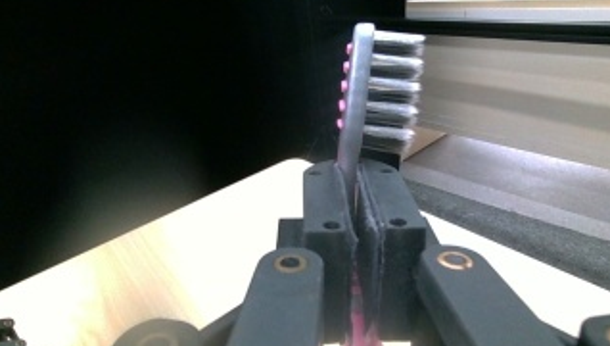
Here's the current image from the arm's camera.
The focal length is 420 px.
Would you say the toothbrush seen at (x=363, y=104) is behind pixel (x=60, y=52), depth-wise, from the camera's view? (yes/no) no
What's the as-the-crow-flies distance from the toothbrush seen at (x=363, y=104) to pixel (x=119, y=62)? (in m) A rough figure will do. about 1.29 m
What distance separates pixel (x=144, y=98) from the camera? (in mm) about 1290 mm
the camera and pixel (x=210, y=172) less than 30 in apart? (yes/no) no
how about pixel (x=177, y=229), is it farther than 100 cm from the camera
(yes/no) no
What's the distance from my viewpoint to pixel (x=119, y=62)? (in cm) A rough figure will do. about 122 cm
